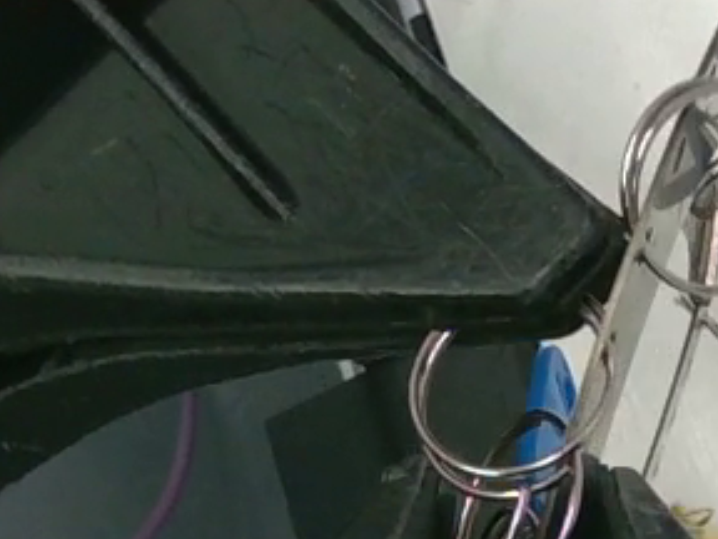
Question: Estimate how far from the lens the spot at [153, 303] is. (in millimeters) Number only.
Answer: 129

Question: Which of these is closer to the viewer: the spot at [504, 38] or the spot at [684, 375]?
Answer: spot at [684, 375]

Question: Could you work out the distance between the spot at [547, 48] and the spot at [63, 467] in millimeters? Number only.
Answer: 312

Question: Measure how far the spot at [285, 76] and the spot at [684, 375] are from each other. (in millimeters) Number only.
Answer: 288

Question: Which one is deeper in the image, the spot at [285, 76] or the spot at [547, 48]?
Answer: spot at [547, 48]

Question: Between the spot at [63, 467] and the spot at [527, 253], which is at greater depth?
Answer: spot at [63, 467]

